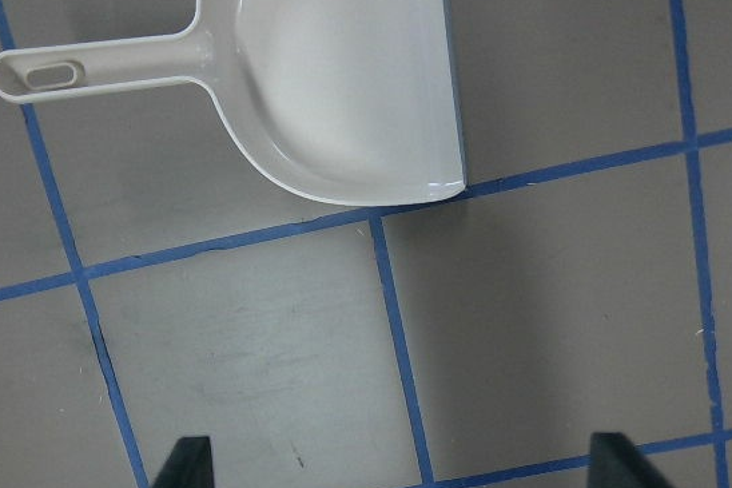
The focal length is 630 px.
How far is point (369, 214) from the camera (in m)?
0.478
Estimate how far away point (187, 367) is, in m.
0.505
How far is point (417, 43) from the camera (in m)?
0.441
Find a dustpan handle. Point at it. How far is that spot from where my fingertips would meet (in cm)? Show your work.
Where the fingertips would meet: pixel (401, 440), depth ≈ 15.9 cm
Dustpan handle: pixel (34, 75), depth ≈ 38.0 cm
Ahead = object depth − fingertip depth = 38.0 − 15.9 = 22.1 cm
Right of the fingertips ≈ -20.8 cm
Down from the fingertips ≈ -16.8 cm
Straight-line distance = √(ahead² + right² + down²) = √(22.1² + (-20.8)² + (-16.8)²) = 34.7 cm
